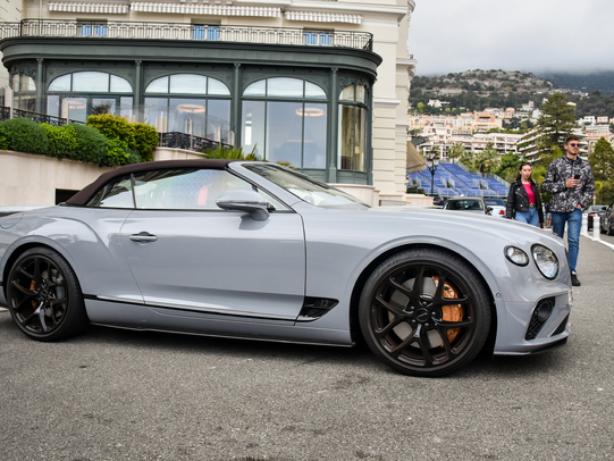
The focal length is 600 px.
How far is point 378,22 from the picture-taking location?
2918 centimetres

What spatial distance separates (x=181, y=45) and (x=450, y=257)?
2208 cm

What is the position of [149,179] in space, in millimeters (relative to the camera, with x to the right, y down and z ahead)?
(-1161, -372, 4403)

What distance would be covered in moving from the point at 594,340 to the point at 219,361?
9.16 ft

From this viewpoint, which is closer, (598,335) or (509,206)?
(598,335)

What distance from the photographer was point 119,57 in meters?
23.5

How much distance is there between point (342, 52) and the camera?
23.9 m

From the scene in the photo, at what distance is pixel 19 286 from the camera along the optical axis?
4.43m

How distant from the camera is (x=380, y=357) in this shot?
3.59m

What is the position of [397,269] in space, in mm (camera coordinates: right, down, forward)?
(532, 230, 3560)

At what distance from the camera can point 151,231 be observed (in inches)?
161

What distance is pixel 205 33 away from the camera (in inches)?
1040

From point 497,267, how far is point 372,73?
22762mm

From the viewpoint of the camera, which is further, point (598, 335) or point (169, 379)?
point (598, 335)

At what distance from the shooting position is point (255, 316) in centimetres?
381

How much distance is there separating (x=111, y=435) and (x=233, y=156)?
14.7 m

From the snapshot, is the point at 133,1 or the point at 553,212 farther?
the point at 133,1

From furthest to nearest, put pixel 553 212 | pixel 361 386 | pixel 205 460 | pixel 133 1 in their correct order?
pixel 133 1 → pixel 553 212 → pixel 361 386 → pixel 205 460

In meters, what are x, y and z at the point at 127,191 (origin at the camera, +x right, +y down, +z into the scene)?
(-1.33, -0.29, 4.44)

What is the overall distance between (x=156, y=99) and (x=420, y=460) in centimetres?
2328

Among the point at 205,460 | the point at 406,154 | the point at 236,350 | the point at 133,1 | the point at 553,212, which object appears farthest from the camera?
the point at 406,154

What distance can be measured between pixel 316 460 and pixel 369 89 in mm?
24609

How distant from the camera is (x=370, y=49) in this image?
25.3m
